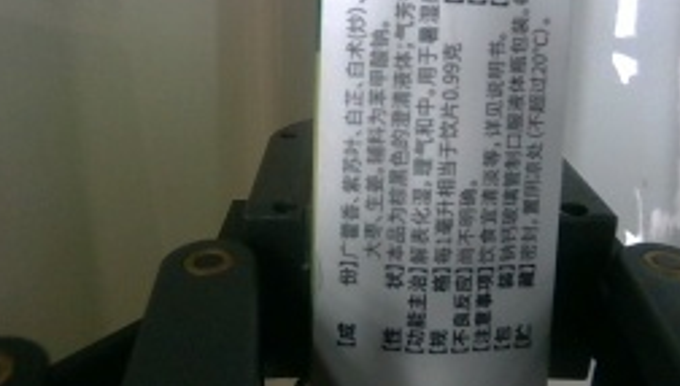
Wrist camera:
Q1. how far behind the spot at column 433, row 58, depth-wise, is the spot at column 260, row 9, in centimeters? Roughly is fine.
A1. Approx. 9 centimeters.

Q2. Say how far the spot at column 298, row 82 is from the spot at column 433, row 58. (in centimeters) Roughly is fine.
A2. Approx. 10 centimeters.

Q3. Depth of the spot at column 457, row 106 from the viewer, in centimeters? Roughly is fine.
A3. Approx. 7 centimeters.

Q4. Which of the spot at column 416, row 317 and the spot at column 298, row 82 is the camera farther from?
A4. The spot at column 298, row 82.

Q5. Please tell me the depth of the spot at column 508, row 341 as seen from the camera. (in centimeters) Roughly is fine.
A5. Approx. 7 centimeters.

